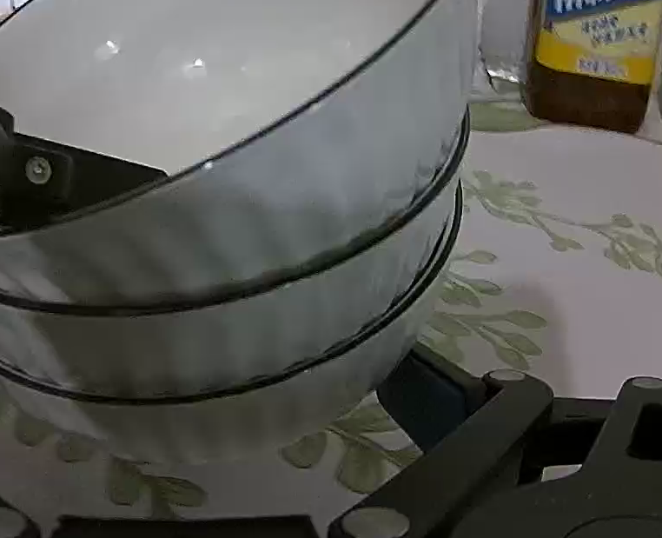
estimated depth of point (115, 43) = 15 cm
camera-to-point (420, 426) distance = 11 cm
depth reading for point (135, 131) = 15 cm
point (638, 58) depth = 32 cm
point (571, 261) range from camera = 26 cm
